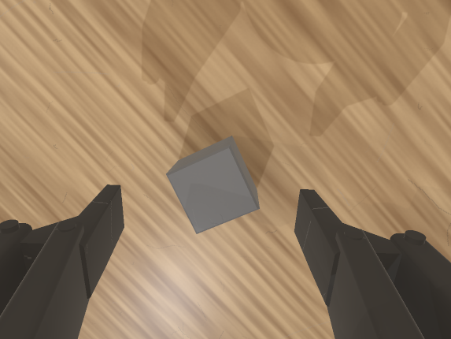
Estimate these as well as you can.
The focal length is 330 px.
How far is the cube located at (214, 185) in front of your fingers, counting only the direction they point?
1.6 cm
